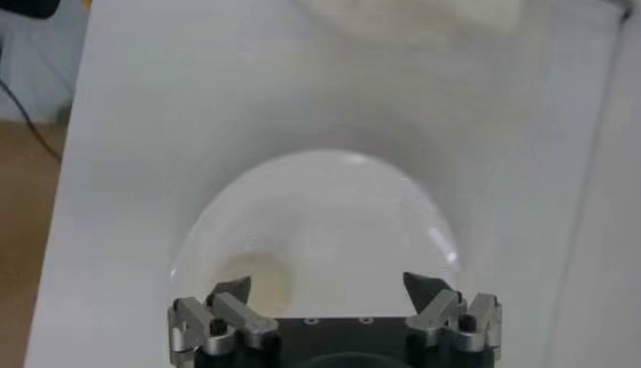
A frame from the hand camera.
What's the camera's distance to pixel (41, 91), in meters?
Around 0.814 meters.
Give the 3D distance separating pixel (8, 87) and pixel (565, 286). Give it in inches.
Around 43.2 inches.
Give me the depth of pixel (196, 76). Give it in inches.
Around 14.5 inches.
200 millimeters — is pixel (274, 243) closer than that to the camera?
No.
